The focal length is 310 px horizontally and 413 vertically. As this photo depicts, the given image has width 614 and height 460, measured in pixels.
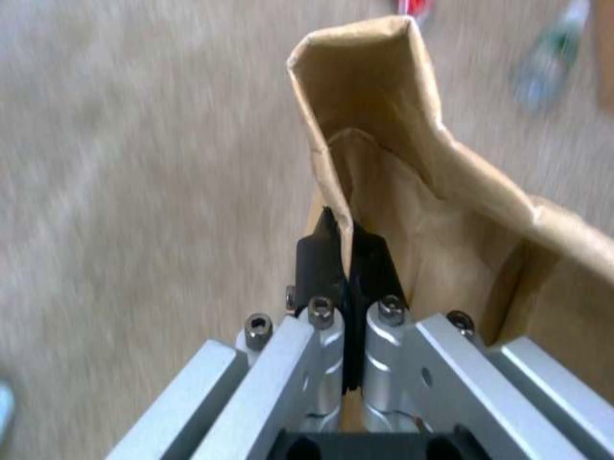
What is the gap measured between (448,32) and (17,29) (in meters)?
0.696

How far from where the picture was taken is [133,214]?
40.0 centimetres

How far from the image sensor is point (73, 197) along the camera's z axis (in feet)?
1.325

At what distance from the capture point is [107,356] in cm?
34.7

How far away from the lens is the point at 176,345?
354 millimetres

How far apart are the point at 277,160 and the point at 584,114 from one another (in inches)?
18.41

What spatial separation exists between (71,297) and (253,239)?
218 mm

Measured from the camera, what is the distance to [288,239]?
397 mm

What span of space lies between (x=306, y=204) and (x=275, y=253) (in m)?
0.065

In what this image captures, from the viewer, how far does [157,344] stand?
0.353 metres

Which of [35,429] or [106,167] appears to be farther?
[106,167]

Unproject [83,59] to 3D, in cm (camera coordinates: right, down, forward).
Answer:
(-34.2, -19.6, 47.5)

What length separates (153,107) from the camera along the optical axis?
0.452 m

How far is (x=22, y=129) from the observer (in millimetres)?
434

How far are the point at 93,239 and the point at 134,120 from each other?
14.0 centimetres

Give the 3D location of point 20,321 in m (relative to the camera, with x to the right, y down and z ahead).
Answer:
(-0.328, 0.079, 0.355)

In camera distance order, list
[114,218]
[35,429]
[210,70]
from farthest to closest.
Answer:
[210,70] > [114,218] > [35,429]

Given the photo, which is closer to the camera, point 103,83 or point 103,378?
point 103,378

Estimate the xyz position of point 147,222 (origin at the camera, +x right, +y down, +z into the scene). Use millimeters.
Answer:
(-204, -6, 398)

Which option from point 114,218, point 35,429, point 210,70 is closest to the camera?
point 35,429

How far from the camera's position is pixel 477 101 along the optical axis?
47.9 cm

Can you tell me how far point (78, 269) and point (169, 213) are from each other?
11.5 centimetres
